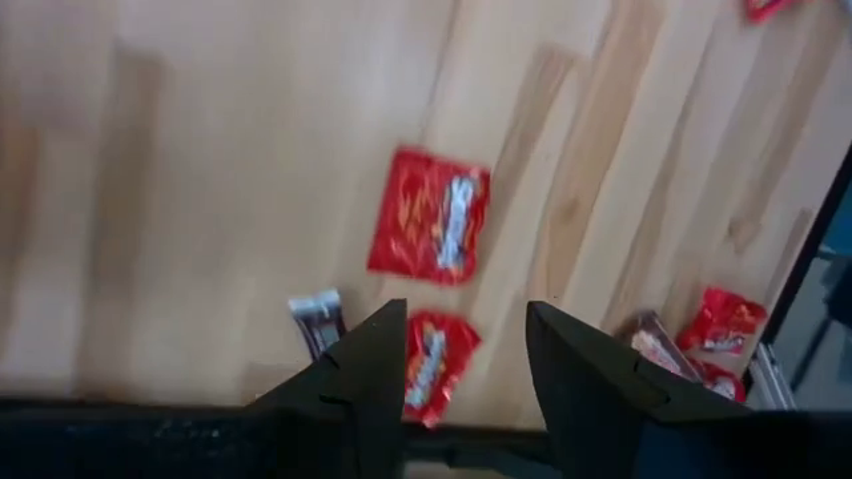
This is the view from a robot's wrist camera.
Operator: I want to know the distance between the gripper fingertips and the red candy packet near [732, 317]. Round it.
Robot: approx. 14 inches
Operator: would 3.1 inches of forward travel leave the gripper short of the red candy wrapper near [435, 190]
Answer yes or no.
Robot: yes
